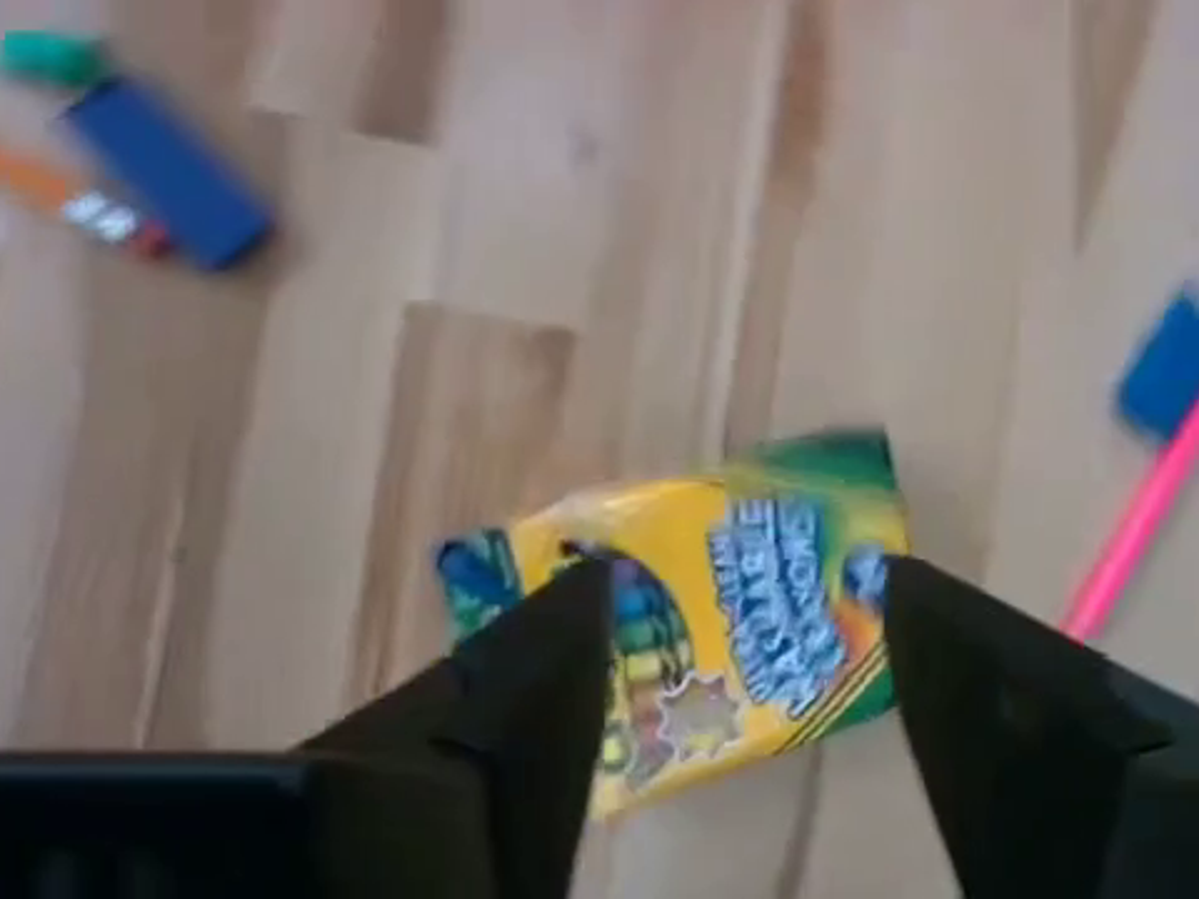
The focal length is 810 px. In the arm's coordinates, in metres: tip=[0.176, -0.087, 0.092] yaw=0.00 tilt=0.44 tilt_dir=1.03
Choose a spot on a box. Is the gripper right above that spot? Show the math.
Box: pixel (710, 613)
Spot straight below the gripper: (648, 547)
Offset right in the picture ≈ 0.015 m
Offset up in the picture ≈ -0.016 m
Picture right, in the arm's axes = (cos(yaw), sin(yaw)) = (cos(0.00), sin(0.00)) = (1.000, 0.000)
Picture up, in the arm's axes = (-sin(yaw), cos(yaw)) = (0.000, 1.000)
Move = offset right × picture right + offset up × picture up = 0.015 × (1.000, 0.000) + (-0.016) × (0.000, 1.000) = (0.015, -0.016) m
Target = tip + move = (0.176, -0.087) + (0.015, -0.016) = (0.191, -0.103) m
Length of the move = √(0.015² + (-0.016)²) = 0.022 m
Lined up (within 0.02 m)? 0.022 ≥ 0.02, so no
